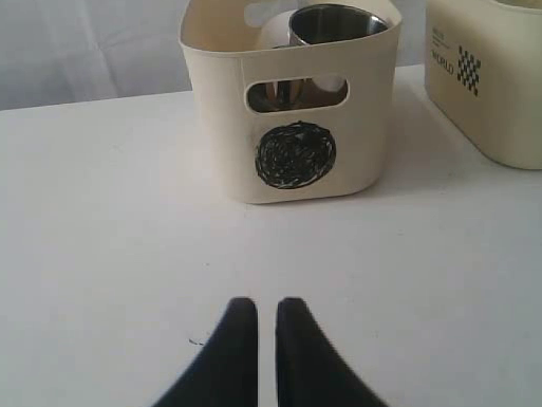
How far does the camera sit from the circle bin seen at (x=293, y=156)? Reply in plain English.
From where the picture was taken, the circle bin seen at (x=293, y=156) is about 425 millimetres away.
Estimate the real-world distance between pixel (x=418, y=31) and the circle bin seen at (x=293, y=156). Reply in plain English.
The circle bin seen at (x=293, y=156) lies at a distance from pixel (x=418, y=31) of about 405 millimetres.
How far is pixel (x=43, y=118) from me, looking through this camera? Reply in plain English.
The distance from the camera to pixel (x=43, y=118) is 680 millimetres.
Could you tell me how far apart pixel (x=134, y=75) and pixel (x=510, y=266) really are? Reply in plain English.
The Euclidean distance from pixel (x=134, y=75) to pixel (x=510, y=266) measures 572 millimetres.
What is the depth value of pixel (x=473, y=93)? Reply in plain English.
Measured from the camera, pixel (x=473, y=93) is 485 millimetres away.
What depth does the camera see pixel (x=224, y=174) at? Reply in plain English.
Pixel (x=224, y=174) has a depth from the camera of 449 millimetres.
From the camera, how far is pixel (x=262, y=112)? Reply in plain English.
From where the picture was taken, pixel (x=262, y=112) is about 407 millimetres away.
